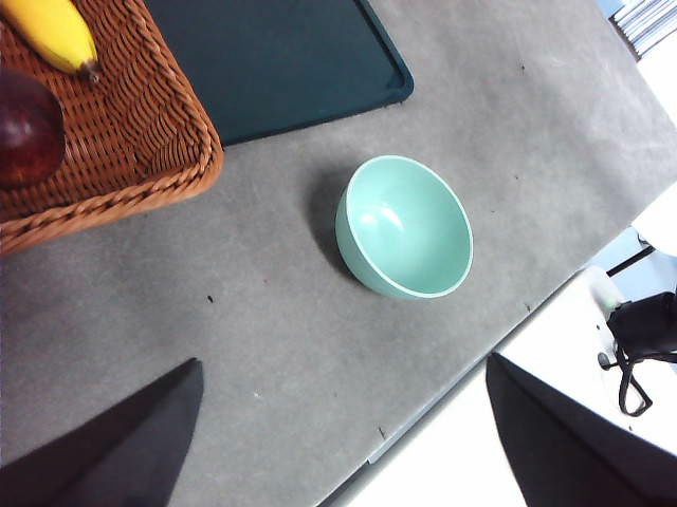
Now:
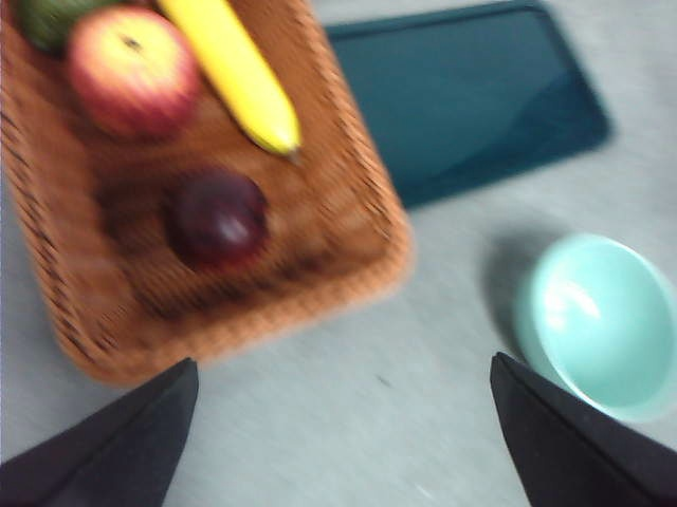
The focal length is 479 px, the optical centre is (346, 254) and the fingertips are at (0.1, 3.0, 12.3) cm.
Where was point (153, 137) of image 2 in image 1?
out of view
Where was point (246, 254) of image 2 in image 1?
[37, 154]
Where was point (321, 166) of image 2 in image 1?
[124, 86]
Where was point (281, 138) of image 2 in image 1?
[77, 54]
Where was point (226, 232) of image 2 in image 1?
[11, 130]
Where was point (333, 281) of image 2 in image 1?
[142, 186]
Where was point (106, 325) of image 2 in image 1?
out of view
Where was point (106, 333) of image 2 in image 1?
out of view
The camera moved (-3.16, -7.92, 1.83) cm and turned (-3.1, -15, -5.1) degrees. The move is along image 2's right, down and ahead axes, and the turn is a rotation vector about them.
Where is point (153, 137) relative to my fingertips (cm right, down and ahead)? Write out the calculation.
In image 1: out of view, so can't triangulate
Depth ≈ 29.4 cm
Right of the camera ≈ -11.7 cm
Down from the camera ≈ -7.1 cm
Offset = (right, down, depth) - fingertips = (-11.7, -7.1, 29.4) - (0.1, 3.0, 12.3) = (-11.8, -10.1, 17.1) cm
Would the fingertips close on that exact spot? no
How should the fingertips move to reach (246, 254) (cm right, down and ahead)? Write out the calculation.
In image 1: (37, 154)
Lens distortion: small
Without the rotation = (37, 154) rotated by (3.1, 15, 5.1) degrees = (199, 121)
Shift in y = 121 - 254 = -133 px
Pixels from centre = 121 - 254 = -133 px
Depth = (focal length × move down - pixels from centre × move ahead) / shift = (479 × (-7.92) - (-133) × 1.83) / (-133) = (-3793.68 - (-243.39)) / (-133) = -3550.29 / (-133) = 26.7 cm
Right of the camera = (x - centre x) × depth / focal length = (246 - 346) × 26.7 / 479 = -5.6 cm
Down from the camera = (y - centre y) × depth / focal length = (254 - 254) × 26.7 / 479 = 0.0 cm
Offset = (right, down, depth) - fingertips = (-5.6, 0.0, 26.7) - (0.1, 3.0, 12.3) = (-5.7, -3.0, 14.4) cm
Would the fingertips close on that exact spot? no
